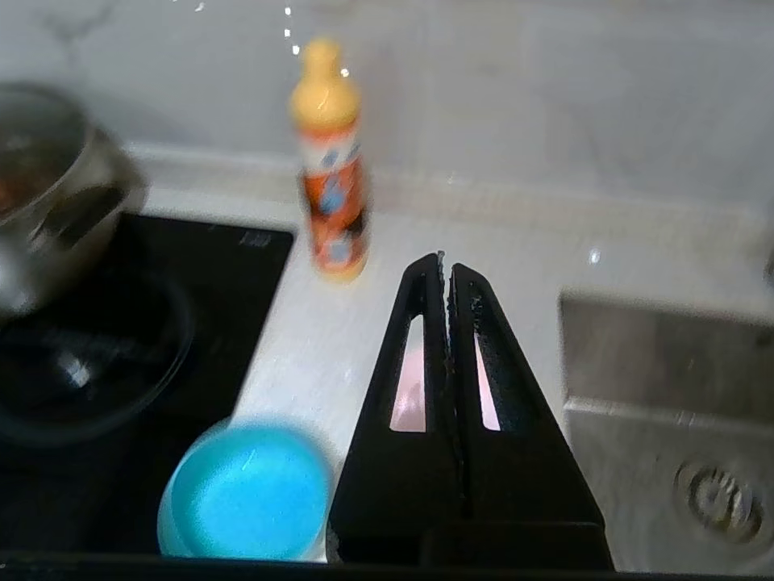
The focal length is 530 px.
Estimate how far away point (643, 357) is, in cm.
61.5
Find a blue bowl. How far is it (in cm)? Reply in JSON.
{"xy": [246, 497], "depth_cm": 40.5}
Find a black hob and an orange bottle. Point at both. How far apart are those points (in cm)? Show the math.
Black hob: pixel (42, 414), depth ≈ 43.5 cm
Orange bottle: pixel (325, 98), depth ≈ 40.3 cm
Difference in the image plane ≈ 35.0 cm
Depth difference = 43.5 - 40.3 = 3.2 cm
Straight-line distance = √(difference in the image plane² + depth difference²) = √(35.0² + 3.2²) = 35.1 cm
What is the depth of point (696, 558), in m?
0.59
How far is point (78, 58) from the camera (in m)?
0.55
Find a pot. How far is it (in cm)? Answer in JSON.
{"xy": [31, 219], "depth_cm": 43.7}
